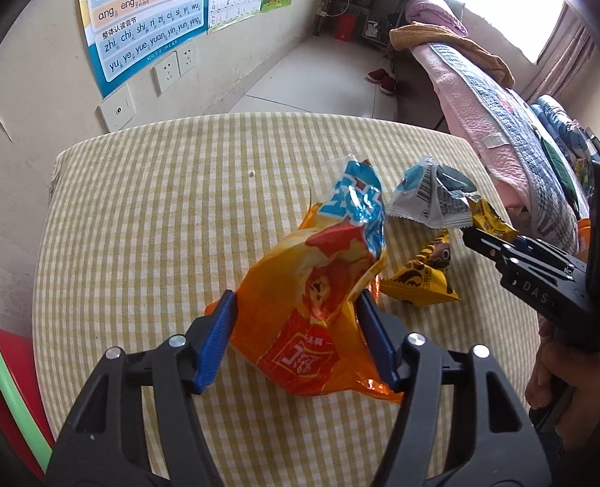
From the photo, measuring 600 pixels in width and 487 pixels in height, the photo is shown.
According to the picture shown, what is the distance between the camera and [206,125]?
0.190 m

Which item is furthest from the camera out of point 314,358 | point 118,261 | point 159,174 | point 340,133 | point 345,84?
point 345,84

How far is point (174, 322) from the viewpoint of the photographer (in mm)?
125

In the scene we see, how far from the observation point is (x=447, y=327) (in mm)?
155

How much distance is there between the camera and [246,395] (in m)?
0.117

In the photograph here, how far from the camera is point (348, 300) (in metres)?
0.104

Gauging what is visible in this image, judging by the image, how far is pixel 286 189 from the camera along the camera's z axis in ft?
0.579

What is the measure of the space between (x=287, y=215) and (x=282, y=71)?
1.267 metres

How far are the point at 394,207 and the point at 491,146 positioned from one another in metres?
0.340

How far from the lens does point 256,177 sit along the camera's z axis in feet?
0.578

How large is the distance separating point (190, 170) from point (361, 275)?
0.150m

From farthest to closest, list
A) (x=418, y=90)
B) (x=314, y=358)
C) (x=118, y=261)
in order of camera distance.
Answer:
(x=418, y=90) > (x=118, y=261) > (x=314, y=358)

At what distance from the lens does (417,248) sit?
0.583 ft

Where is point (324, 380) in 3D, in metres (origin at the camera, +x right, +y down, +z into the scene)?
(0.012, 0.070, 0.104)

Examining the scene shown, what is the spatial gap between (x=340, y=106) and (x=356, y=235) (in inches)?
43.63

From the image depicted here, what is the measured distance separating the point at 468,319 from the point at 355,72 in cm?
156.1

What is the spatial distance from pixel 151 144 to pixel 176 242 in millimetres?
108

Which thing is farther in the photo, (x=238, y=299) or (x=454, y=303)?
(x=454, y=303)

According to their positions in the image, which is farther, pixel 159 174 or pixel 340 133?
pixel 340 133

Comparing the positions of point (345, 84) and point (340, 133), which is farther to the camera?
point (345, 84)

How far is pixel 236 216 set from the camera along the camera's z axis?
0.160m

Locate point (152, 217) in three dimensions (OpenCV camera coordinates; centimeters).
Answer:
(-10.8, -1.8, 14.8)

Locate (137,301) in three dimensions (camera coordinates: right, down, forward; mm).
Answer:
(-106, 39, 124)
